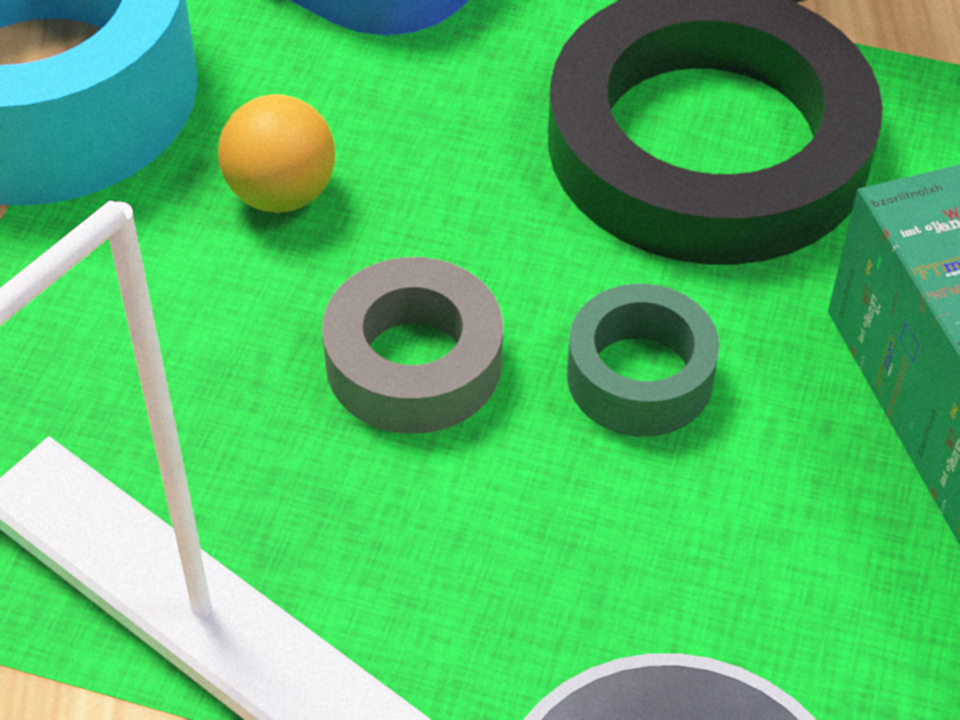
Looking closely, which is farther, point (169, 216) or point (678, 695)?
point (169, 216)

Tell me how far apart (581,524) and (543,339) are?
7.3 cm

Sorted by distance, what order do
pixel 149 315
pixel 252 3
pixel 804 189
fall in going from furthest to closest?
pixel 252 3 → pixel 804 189 → pixel 149 315

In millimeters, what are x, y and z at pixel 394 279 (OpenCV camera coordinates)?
(-28, -26, 613)

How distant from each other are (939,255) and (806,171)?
0.274 ft

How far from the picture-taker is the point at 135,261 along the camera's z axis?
421mm

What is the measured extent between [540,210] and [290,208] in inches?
3.42

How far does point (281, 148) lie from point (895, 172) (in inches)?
8.58

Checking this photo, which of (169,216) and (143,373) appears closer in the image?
(143,373)

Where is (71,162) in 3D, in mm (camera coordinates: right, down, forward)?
(-140, -68, 646)

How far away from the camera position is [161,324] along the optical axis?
2.051 ft

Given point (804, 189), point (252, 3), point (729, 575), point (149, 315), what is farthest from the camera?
point (252, 3)

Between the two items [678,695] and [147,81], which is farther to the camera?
[147,81]

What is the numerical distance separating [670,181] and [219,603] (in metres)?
0.21

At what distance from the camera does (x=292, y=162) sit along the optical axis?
24.71 inches

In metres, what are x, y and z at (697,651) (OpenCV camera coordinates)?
(0.064, 0.085, 0.552)

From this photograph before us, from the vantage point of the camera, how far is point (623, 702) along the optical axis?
0.45 meters

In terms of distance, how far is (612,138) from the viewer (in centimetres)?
64.6

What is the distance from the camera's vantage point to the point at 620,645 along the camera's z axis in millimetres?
553

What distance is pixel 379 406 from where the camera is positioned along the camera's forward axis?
59.1 centimetres

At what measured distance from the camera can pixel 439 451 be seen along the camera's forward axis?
595mm

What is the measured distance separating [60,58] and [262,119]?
0.07m

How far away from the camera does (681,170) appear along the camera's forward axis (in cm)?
63.7
